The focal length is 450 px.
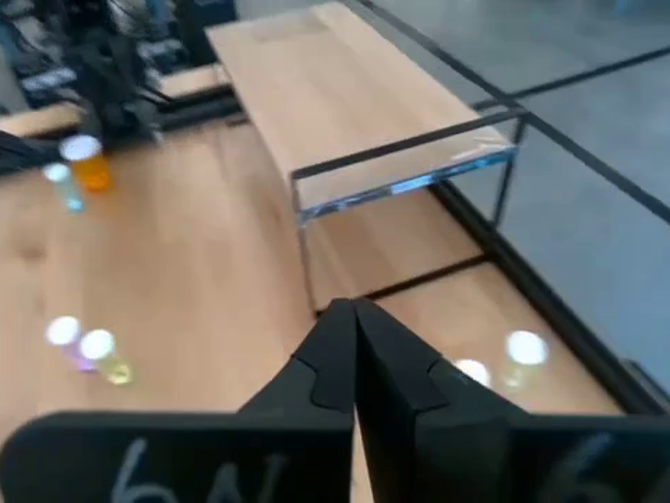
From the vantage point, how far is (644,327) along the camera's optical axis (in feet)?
4.435

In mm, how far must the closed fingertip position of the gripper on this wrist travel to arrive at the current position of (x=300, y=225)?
256

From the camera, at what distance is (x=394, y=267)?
19.81 inches

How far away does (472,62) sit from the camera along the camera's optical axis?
99.30 inches

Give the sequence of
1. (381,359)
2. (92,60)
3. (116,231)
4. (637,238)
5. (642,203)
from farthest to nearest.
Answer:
(642,203)
(637,238)
(116,231)
(92,60)
(381,359)

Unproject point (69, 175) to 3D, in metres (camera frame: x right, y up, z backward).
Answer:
(-0.360, 0.103, -0.581)

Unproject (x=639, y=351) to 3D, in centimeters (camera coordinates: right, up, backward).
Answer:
(84.5, -27.8, -130.0)

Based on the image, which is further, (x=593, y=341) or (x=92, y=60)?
(x=92, y=60)

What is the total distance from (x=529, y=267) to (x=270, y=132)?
29.2 cm

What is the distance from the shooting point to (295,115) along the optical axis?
453 millimetres

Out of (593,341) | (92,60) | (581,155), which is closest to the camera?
(593,341)

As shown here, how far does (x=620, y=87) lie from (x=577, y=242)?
3.742ft

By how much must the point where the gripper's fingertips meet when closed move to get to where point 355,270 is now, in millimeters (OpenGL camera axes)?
(18, -3, -393)

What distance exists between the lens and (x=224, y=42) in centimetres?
58.7

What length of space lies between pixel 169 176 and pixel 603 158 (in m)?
1.839

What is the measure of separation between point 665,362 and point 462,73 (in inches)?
68.76

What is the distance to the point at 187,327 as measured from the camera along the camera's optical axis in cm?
45.9

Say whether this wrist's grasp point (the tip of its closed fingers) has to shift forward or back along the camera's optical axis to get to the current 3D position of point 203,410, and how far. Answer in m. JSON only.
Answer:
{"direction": "forward", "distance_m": 0.304}

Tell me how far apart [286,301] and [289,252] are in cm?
7.0

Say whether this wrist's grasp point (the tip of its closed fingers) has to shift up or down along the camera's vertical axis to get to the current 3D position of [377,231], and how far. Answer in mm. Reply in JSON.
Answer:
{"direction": "up", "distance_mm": 42}

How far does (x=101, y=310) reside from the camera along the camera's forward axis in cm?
47.9

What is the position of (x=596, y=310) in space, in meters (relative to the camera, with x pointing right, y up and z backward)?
(0.779, -0.177, -1.392)

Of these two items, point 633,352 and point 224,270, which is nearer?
point 224,270

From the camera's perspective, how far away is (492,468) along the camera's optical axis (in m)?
0.043

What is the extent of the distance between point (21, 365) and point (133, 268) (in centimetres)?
15.0

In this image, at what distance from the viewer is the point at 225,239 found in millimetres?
544

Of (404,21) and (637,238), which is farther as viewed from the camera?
(404,21)
